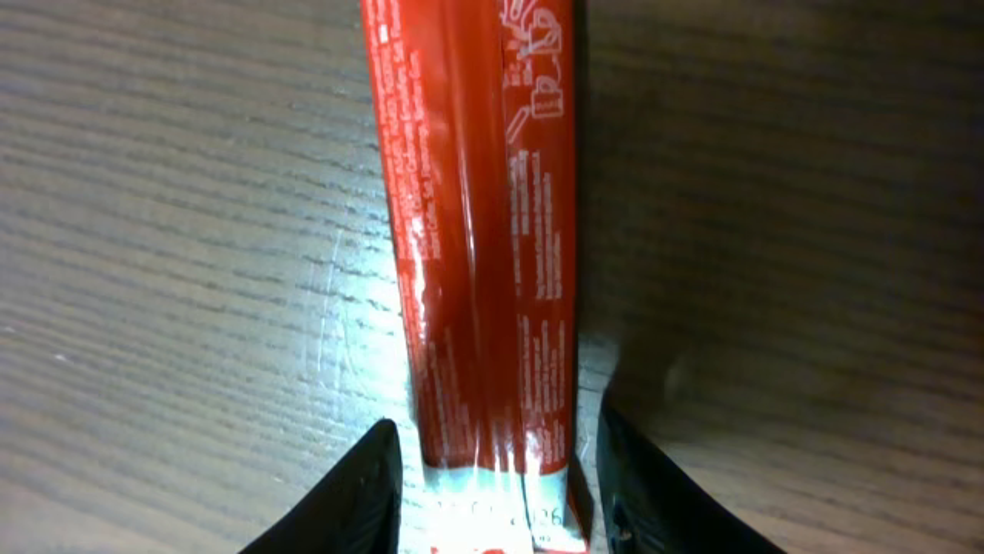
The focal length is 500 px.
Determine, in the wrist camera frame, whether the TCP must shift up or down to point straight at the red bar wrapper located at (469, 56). up
